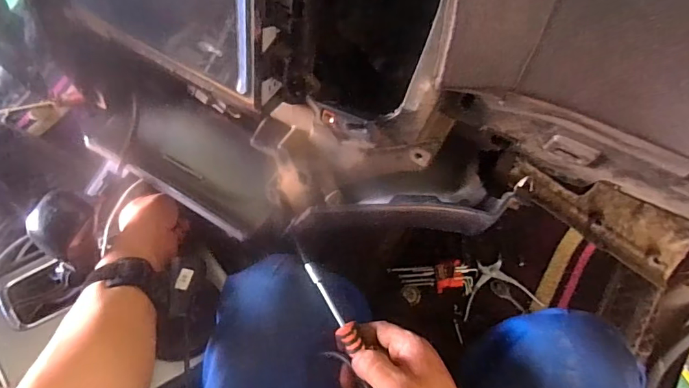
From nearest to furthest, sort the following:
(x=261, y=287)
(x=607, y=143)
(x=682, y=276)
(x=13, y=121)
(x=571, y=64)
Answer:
(x=571, y=64)
(x=607, y=143)
(x=261, y=287)
(x=682, y=276)
(x=13, y=121)

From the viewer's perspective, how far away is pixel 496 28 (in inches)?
9.62

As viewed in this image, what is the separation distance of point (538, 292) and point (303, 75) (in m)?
0.726

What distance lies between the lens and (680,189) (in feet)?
0.963

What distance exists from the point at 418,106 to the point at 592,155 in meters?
0.120

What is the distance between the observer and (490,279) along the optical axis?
85.8cm

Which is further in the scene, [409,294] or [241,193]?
[409,294]

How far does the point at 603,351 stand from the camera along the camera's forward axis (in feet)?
1.255

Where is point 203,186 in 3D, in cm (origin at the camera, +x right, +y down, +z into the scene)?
(-14.2, -0.8, 45.2)

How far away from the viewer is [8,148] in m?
0.899

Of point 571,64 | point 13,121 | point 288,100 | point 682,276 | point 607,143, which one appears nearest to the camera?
point 571,64

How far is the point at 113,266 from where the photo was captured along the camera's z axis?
1.380ft

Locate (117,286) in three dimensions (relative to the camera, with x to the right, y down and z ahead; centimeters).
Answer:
(-20.3, 8.3, 40.3)

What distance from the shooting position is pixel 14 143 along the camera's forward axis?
90.7 cm

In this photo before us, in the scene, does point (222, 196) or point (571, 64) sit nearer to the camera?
point (571, 64)

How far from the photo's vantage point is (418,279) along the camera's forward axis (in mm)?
852

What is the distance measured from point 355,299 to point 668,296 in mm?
659

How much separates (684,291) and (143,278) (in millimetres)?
871

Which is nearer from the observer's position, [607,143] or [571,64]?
[571,64]

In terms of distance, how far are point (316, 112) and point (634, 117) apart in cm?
20.4

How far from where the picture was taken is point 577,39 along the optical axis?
245mm

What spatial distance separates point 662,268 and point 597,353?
0.515 metres

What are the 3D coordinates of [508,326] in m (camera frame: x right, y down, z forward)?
(0.166, 0.133, 0.452)
